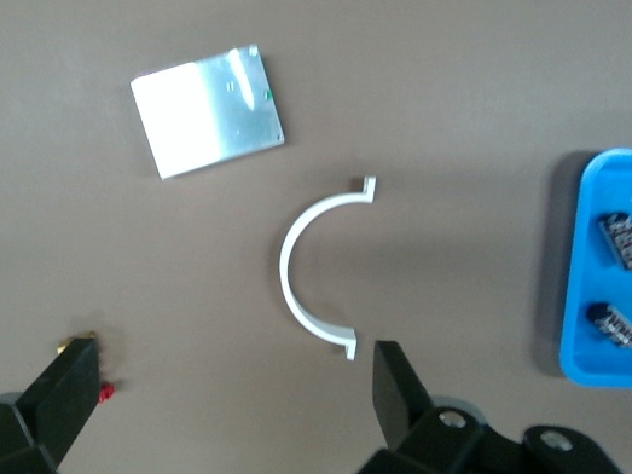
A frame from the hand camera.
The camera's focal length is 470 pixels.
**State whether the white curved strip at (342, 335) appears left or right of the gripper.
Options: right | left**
right

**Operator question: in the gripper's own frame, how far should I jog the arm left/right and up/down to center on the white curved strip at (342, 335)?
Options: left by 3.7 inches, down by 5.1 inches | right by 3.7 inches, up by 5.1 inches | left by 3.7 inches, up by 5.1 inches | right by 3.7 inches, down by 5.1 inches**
right by 3.7 inches, down by 5.1 inches

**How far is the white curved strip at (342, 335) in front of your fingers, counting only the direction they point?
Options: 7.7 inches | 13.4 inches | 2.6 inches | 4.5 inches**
13.4 inches

